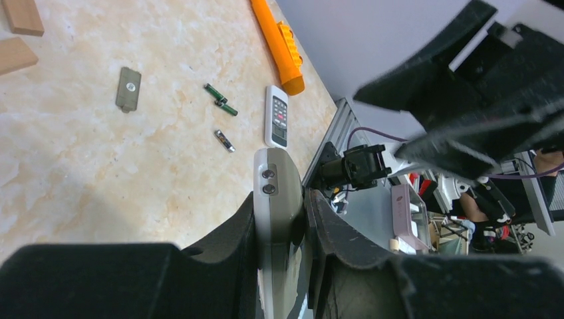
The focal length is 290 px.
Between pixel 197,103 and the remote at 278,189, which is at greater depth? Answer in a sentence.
The farther one is pixel 197,103.
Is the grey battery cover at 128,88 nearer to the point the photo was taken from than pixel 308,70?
Yes
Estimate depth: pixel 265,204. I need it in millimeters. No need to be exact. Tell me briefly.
About 112 mm.
